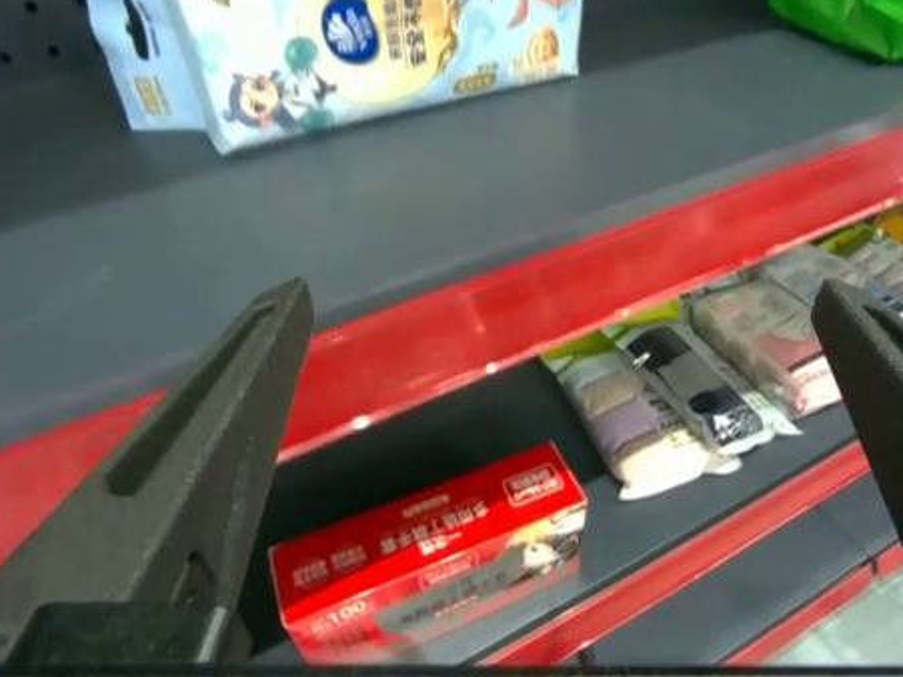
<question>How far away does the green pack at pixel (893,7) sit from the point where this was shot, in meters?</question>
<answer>Somewhere near 0.391 meters.</answer>
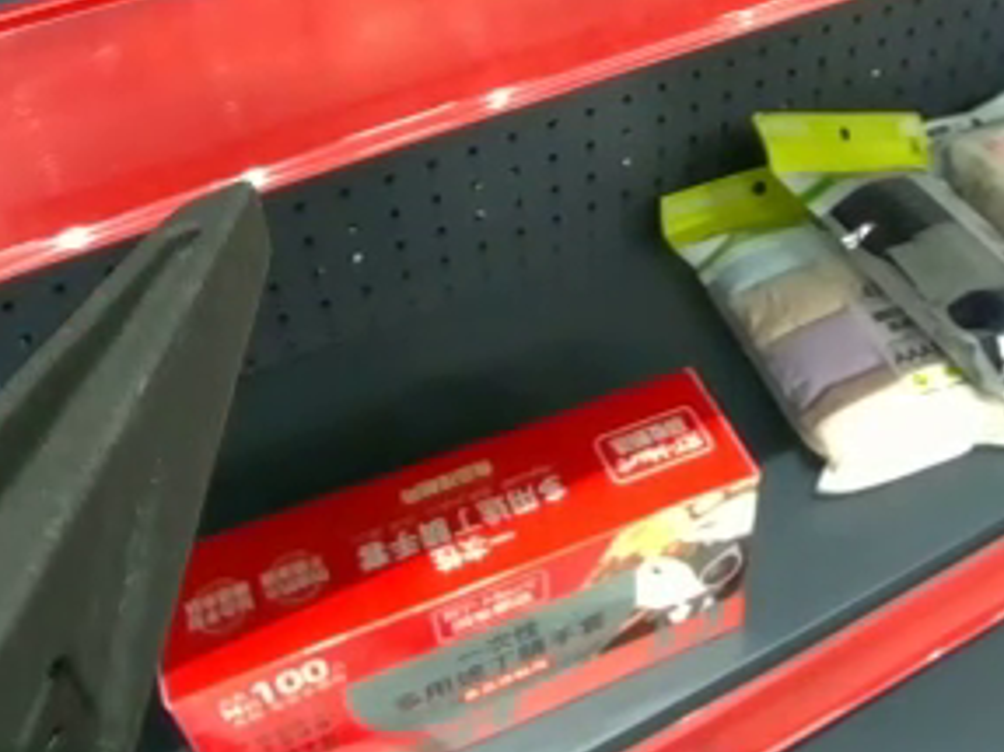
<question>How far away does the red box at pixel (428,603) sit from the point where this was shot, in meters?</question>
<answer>Somewhere near 0.442 meters.</answer>
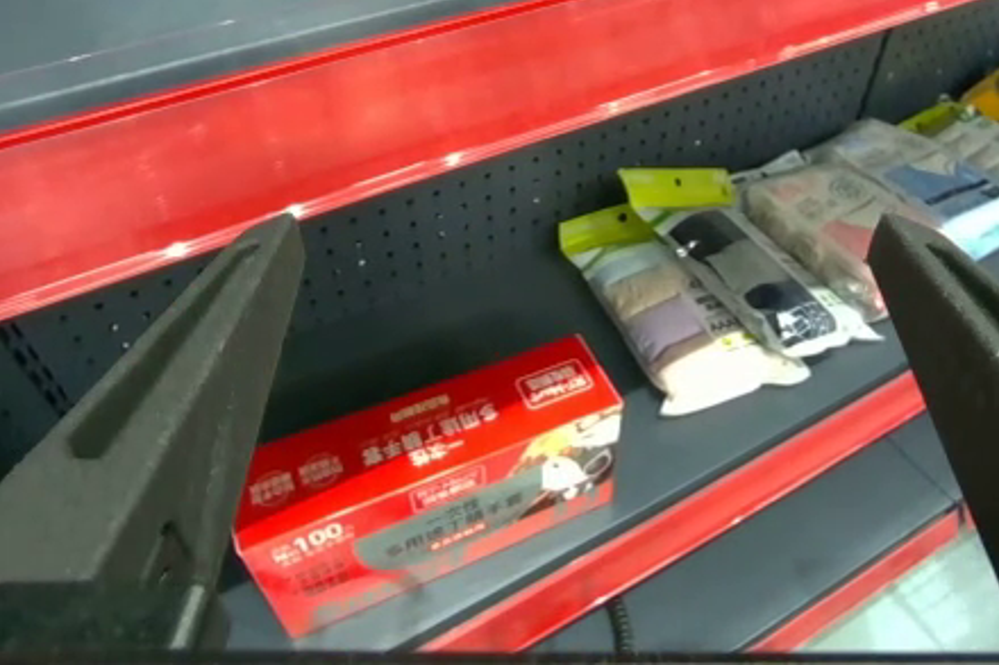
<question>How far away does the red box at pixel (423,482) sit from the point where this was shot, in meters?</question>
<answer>Somewhere near 0.444 meters.</answer>
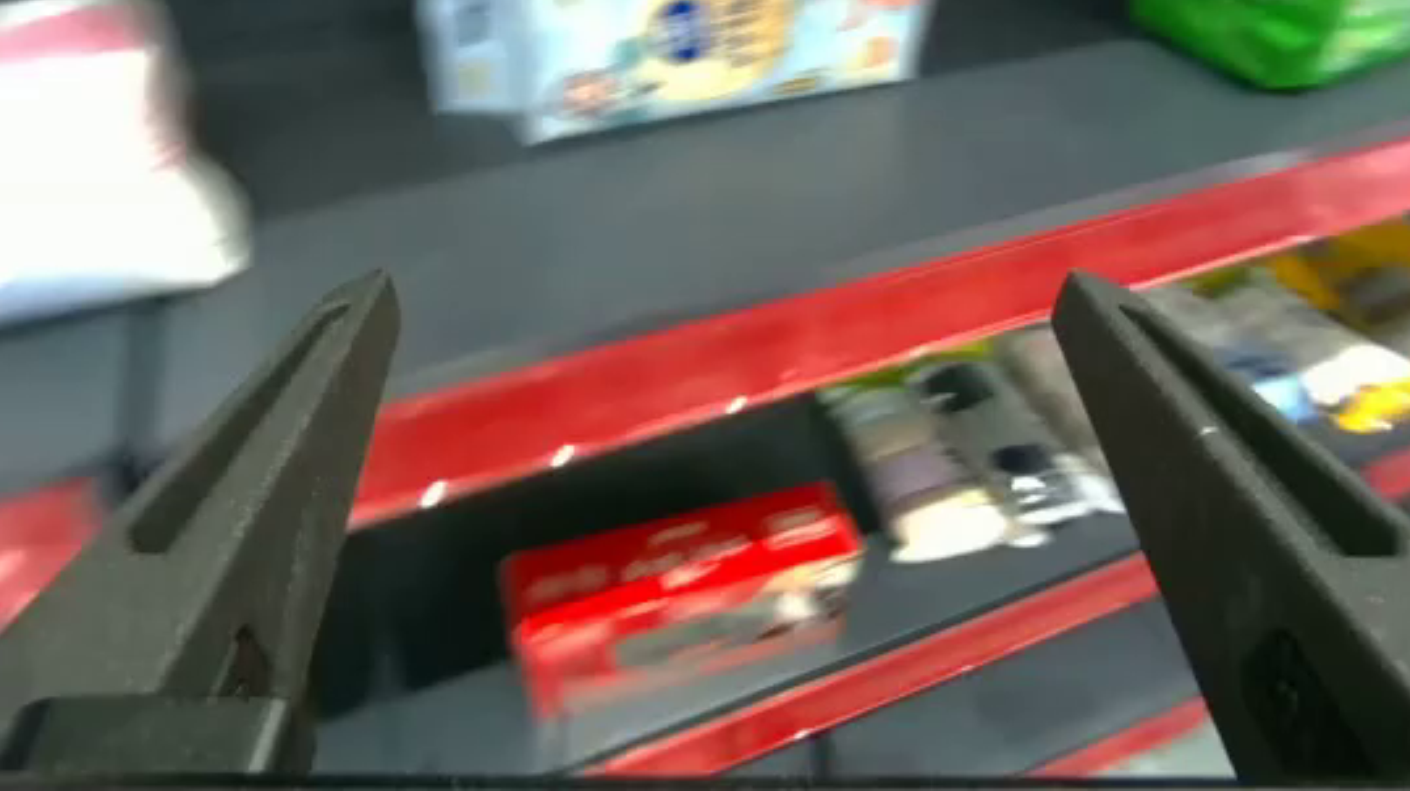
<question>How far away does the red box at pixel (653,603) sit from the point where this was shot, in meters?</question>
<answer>Somewhere near 0.588 meters.</answer>
